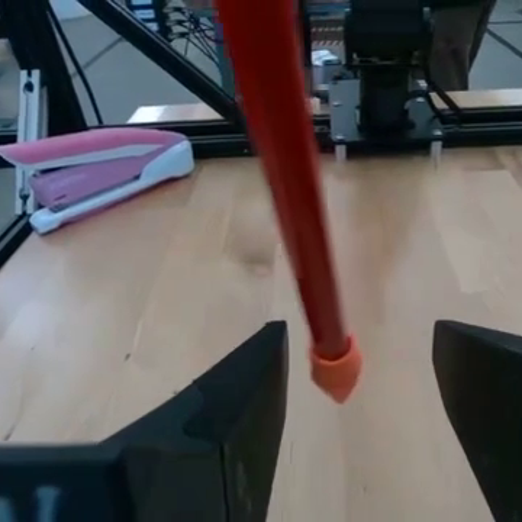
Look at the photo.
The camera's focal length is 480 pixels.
Should the end effector go left or right so it's aligned with the pink stapler? Pretty sure it's left.
What's the left-right and up-down distance between where the gripper is pointing and the red pencil? Jog 1.7 centimetres to the left and 6.1 centimetres up.
How far forward of the tool tip is the pink stapler, along the tool axis? About 34.7 centimetres, forward only.
